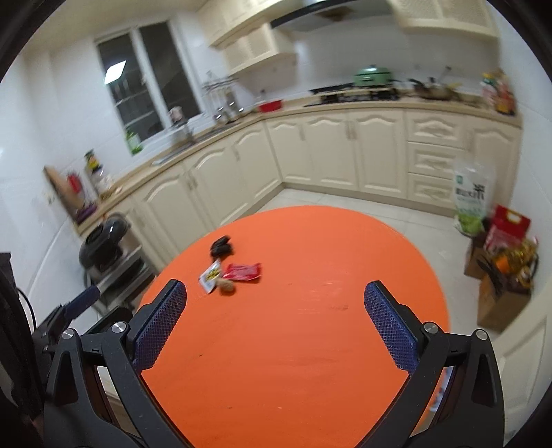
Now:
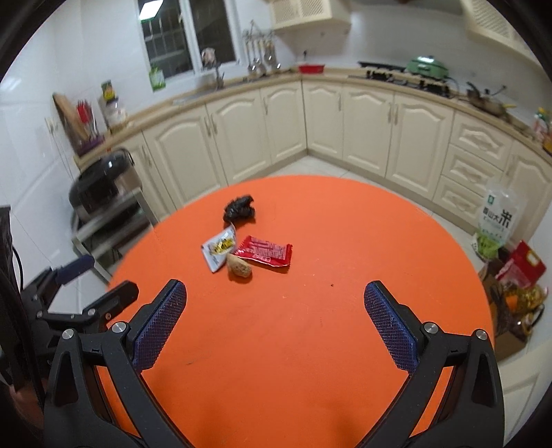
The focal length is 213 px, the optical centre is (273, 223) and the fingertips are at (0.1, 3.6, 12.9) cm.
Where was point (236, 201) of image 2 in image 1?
[218, 241]
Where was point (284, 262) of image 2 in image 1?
[255, 275]
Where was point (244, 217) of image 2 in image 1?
[226, 251]
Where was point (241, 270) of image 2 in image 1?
[227, 287]
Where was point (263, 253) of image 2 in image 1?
[241, 273]
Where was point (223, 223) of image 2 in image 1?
[212, 259]
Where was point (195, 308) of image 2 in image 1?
[193, 321]
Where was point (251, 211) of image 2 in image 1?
[230, 246]
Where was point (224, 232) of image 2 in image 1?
[213, 264]
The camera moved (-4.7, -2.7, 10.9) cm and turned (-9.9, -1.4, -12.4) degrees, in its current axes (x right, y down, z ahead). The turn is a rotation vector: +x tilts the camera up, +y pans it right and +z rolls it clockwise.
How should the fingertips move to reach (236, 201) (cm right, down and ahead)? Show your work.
Same point in image 1: (218, 241)
Lens distortion: too large to triangulate
Depth by eye ≈ 33.0 cm
Right of the camera = (x - centre x) * depth / focal length = (236 - 273) * 33.0 / 213 = -5.7 cm
Down from the camera = (y - centre y) * depth / focal length = (201 - 223) * 33.0 / 213 = -3.4 cm
Offset = (right, down, depth) - fingertips = (-5.7, -3.4, 33.0) - (0.1, 3.6, 12.9) = (-5.8, -7.0, 20.1) cm
Between the fingers? no
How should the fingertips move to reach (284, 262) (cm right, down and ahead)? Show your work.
Same point in image 1: (255, 275)
Lens distortion: too large to triangulate
Depth by eye ≈ 25.5 cm
Right of the camera = (x - centre x) * depth / focal length = (284 - 273) * 25.5 / 213 = 1.3 cm
Down from the camera = (y - centre y) * depth / focal length = (262 - 223) * 25.5 / 213 = 4.7 cm
Offset = (right, down, depth) - fingertips = (1.3, 4.7, 25.5) - (0.1, 3.6, 12.9) = (1.2, 1.1, 12.6) cm
Between the fingers? no
